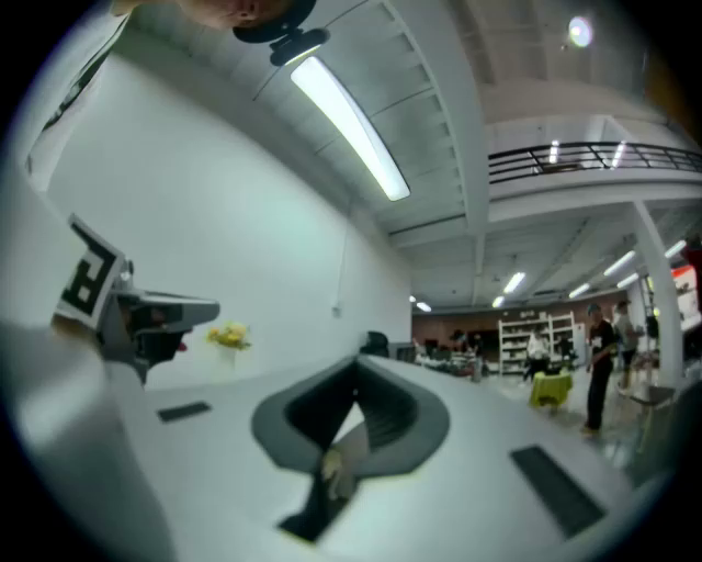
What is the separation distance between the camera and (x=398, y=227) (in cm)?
237.2

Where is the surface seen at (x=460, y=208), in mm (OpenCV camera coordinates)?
(1312, -852, 1792)

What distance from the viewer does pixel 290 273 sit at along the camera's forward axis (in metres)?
1.030

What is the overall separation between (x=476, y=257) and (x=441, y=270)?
0.994 metres

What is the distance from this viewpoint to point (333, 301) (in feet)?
4.385

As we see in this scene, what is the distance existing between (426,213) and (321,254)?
1.520 m

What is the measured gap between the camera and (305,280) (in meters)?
1.128

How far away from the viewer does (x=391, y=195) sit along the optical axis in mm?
1340

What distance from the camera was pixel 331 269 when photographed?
4.478 ft

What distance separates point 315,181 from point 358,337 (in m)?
1.493

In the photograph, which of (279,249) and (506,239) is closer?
(279,249)

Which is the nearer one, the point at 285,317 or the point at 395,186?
the point at 285,317

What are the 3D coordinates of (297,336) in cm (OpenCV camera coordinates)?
(-37.8, 39.7, 100.9)

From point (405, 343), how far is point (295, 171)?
95.98 inches

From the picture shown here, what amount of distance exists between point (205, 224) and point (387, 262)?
209.9 cm

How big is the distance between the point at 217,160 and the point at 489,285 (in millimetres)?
5835

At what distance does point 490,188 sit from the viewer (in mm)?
1530

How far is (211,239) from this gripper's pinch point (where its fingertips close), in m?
0.930

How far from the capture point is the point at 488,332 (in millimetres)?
4453

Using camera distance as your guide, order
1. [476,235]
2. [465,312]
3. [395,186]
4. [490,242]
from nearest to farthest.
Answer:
1. [395,186]
2. [476,235]
3. [490,242]
4. [465,312]

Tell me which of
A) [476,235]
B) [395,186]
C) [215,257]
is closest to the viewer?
[215,257]

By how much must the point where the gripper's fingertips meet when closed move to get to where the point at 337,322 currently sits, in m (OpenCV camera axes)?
(-0.146, 0.334, 1.233)

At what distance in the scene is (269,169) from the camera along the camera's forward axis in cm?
95.1

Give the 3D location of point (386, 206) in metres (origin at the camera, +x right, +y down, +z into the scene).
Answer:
(0.392, -0.874, 1.989)

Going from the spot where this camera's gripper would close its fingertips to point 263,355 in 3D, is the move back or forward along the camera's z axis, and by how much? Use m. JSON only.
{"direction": "forward", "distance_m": 0.699}

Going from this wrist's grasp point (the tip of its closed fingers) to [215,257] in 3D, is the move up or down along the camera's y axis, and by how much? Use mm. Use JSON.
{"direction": "up", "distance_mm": 144}

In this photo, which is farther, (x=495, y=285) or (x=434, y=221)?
(x=495, y=285)
